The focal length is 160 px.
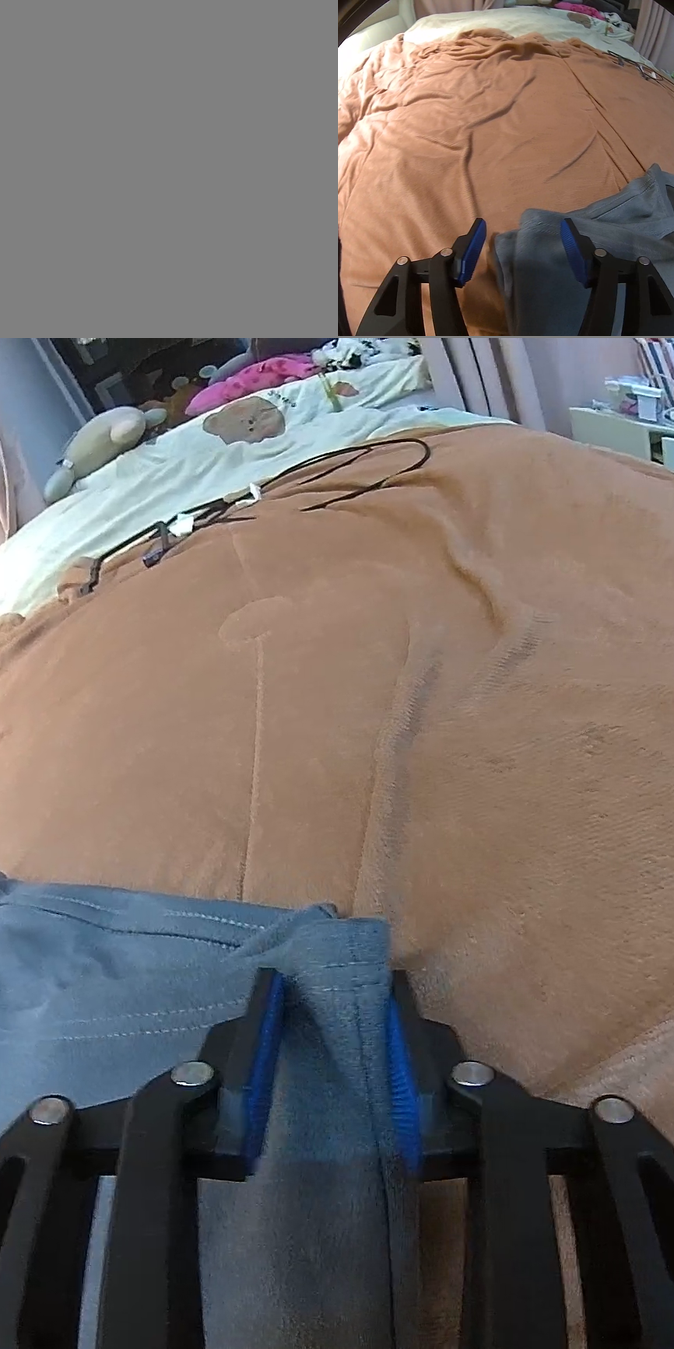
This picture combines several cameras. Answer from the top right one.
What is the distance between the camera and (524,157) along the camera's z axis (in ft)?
0.584

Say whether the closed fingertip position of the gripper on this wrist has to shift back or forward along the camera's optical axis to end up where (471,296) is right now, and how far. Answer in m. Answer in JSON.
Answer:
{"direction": "back", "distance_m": 0.028}

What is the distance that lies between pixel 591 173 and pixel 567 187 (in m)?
0.037

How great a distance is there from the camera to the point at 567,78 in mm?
264

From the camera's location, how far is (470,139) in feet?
0.642

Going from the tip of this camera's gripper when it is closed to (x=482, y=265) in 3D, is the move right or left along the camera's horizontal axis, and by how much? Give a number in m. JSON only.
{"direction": "left", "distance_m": 0.034}

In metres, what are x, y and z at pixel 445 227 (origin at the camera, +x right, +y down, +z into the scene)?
(-0.058, 0.055, 0.136)

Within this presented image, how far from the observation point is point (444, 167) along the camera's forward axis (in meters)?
0.174

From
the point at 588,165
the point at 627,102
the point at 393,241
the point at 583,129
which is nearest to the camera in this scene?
the point at 393,241

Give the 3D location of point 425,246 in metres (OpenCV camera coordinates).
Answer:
(-0.080, 0.072, 0.124)

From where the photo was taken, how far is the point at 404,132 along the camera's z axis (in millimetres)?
221

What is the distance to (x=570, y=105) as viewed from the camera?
0.753ft

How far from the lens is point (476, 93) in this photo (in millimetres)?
257

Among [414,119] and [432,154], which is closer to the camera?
[432,154]

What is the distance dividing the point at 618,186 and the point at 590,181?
40mm

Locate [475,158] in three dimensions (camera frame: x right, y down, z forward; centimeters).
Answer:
(-3.5, -1.0, 18.0)

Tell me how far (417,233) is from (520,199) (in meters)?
0.112

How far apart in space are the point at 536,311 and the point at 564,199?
108mm

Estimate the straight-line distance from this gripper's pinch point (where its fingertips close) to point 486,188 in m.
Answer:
0.051

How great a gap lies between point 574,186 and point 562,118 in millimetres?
109

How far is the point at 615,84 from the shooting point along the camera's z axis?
25.7 cm

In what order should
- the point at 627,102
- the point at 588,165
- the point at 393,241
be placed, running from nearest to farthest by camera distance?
the point at 393,241 < the point at 588,165 < the point at 627,102

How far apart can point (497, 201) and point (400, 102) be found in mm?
328

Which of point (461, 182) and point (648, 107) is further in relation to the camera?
point (648, 107)

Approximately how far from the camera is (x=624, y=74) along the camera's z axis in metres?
0.272

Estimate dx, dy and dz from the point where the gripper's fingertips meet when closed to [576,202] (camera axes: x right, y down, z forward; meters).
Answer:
(0.057, -0.009, 0.016)

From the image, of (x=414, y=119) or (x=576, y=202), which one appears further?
(x=414, y=119)
